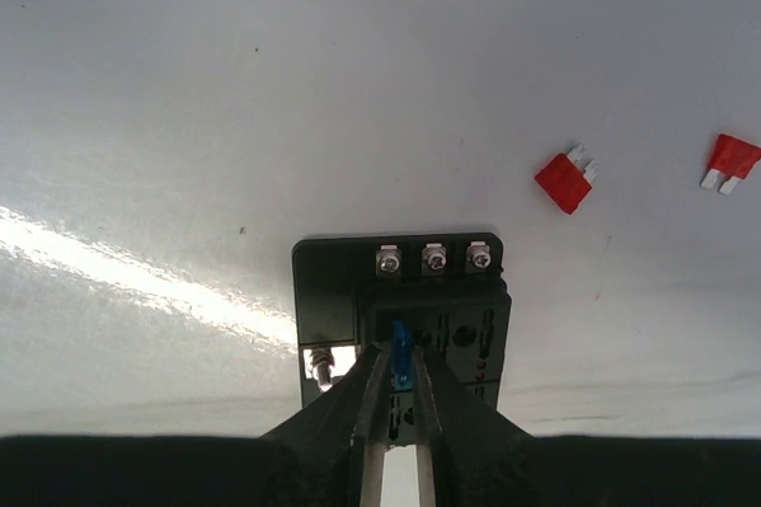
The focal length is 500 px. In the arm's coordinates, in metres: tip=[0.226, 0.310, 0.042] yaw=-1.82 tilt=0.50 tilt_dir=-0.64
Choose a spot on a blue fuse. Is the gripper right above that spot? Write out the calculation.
Blue fuse: at (402, 341)
Where the gripper would land: (389, 351)
Error right in the image ≈ 0.005 m
Error up in the image ≈ 0.002 m
Image right, in the arm's axes = (cos(yaw), sin(yaw)) = (cos(-1.82), sin(-1.82)) = (-0.247, -0.969)
Image up, in the arm's axes = (-sin(yaw), cos(yaw)) = (0.969, -0.247)
Move = error right × image right + error up × image up = 0.005 × (-0.247, -0.969) + 0.002 × (0.969, -0.247) = (0.001, -0.005) m
New position = tip + move = (0.226, 0.310) + (0.001, -0.005) = (0.227, 0.305) m
Length of the move = √(0.001² + (-0.005)²) = 0.005 m
Lined up (within 0.02 m)? 0.005 < 0.02, so yes
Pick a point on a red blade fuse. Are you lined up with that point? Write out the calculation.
Red blade fuse: at (563, 182)
Where the gripper would land: (389, 351)
Error right in the image ≈ 0.065 m
Error up in the image ≈ 0.043 m
Image right, in the arm's axes = (cos(yaw), sin(yaw)) = (cos(-1.82), sin(-1.82)) = (-0.247, -0.969)
Image up, in the arm's axes = (-sin(yaw), cos(yaw)) = (0.969, -0.247)
Move = error right × image right + error up × image up = 0.065 × (-0.247, -0.969) + 0.043 × (0.969, -0.247) = (0.026, -0.074) m
New position = tip + move = (0.226, 0.310) + (0.026, -0.074) = (0.252, 0.236) m
Length of the move = √(0.026² + (-0.074)²) = 0.078 m
Lined up (within 0.02 m)? 0.078 ≥ 0.02, so no
